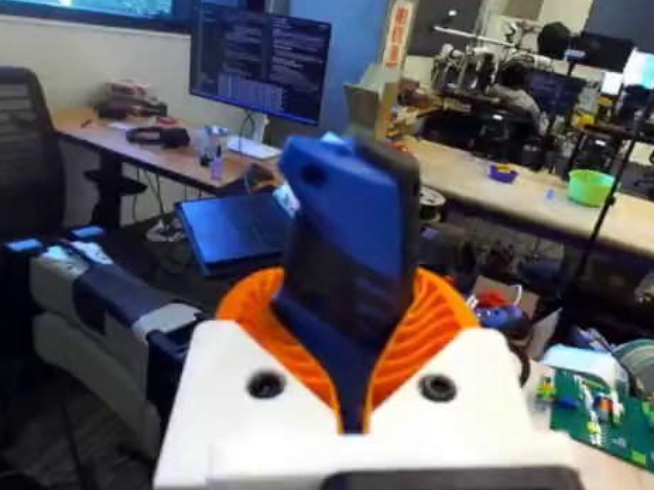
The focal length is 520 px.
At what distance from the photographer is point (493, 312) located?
3.428 ft

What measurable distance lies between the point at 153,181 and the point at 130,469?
1784 millimetres

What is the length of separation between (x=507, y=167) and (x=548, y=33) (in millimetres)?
4041

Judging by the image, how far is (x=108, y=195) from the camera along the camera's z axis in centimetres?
188.9

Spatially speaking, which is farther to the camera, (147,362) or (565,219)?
(565,219)

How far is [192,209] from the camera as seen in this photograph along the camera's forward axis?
3.891 ft

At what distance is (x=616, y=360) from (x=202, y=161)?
55.31 inches

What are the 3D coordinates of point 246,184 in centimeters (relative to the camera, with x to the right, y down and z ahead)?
(-25.6, -19.5, 165.3)

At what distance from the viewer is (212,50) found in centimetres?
203.6

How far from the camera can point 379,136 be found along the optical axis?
2.492m

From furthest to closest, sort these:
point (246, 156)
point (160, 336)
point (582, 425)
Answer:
point (246, 156)
point (582, 425)
point (160, 336)

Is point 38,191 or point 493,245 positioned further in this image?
point 493,245

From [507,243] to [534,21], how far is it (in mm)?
4084

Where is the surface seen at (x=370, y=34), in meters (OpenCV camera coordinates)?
(0.247, -1.185, 2.887)

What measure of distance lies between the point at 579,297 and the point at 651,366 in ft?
3.652

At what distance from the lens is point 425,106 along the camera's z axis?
15.056 feet

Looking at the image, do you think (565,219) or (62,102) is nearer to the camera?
(565,219)

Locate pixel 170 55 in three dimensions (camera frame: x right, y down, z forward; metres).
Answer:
(-0.849, -1.028, 2.802)

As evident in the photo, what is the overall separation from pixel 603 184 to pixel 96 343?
234.7 cm

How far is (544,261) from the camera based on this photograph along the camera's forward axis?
2.847 meters

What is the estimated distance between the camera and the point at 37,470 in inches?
60.35

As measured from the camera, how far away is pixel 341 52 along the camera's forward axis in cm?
284.1

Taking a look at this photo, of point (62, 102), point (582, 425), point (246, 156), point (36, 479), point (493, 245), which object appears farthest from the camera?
point (493, 245)
